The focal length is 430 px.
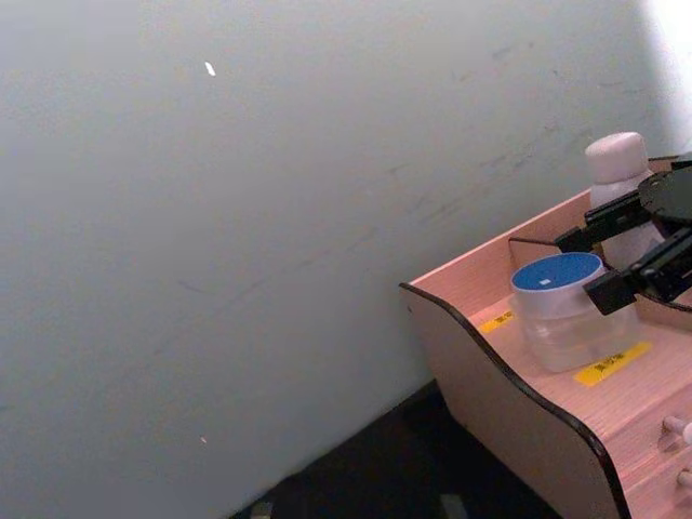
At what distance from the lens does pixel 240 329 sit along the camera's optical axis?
43.3 centimetres

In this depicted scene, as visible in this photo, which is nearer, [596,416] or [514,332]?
[596,416]

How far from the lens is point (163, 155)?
387 millimetres

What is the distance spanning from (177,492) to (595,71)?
2.266ft

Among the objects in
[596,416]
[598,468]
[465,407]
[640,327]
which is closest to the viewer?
[598,468]

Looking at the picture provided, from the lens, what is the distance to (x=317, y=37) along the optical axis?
41.6cm

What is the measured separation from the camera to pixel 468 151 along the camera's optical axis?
0.49m

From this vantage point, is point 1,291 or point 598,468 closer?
point 598,468

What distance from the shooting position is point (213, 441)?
0.44 m

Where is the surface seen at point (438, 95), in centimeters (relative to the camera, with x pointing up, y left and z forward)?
(17.3, -10.0, 46.7)

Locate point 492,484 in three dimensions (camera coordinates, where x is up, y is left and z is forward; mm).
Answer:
(-210, -131, 382)

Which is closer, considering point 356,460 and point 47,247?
point 47,247

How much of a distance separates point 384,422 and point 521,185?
1.076 ft

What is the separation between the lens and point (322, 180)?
1.438 ft

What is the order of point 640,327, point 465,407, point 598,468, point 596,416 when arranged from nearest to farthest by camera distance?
1. point 598,468
2. point 596,416
3. point 640,327
4. point 465,407

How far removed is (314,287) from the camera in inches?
17.81

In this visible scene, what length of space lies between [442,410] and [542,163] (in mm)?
321

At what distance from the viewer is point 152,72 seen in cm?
37.5

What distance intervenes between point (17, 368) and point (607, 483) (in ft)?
1.52

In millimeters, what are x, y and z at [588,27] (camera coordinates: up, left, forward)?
(279, -298, 522)

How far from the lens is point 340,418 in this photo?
48.6 cm

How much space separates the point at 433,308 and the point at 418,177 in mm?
172
